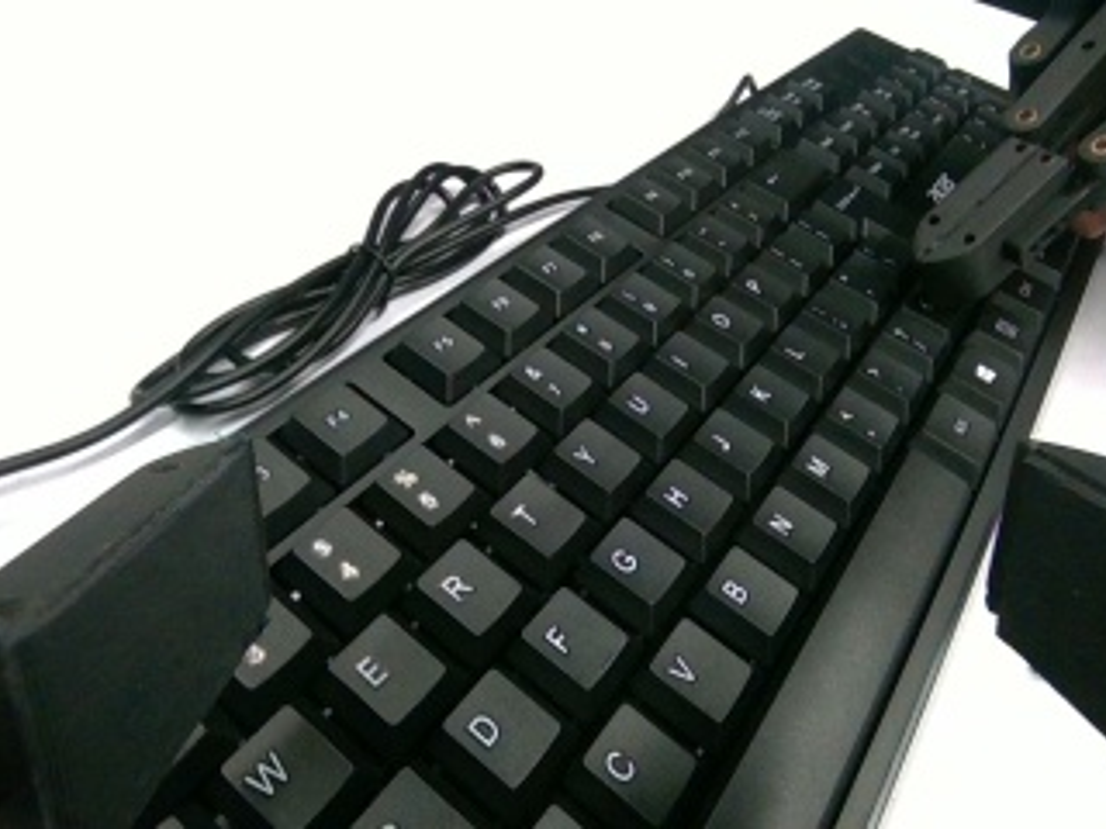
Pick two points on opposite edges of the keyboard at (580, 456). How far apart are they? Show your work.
True span ≈ 13.5 cm
Edges: (339, 363), (961, 603)
Apparent span = √((961 − 339)² + (603 − 363)²) = 667 px
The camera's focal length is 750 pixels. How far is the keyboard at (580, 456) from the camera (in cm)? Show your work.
Depth = focal length × true span / apparent span = 750 × 13.5 / 667 = 15.2 cm
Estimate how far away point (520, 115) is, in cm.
27.3
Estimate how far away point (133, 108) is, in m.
0.245
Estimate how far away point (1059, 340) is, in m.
0.211
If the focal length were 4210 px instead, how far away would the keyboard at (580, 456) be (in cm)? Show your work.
Depth = focal length × true span / apparent span = 4210 × 13.5 / 667 = 85.2 cm
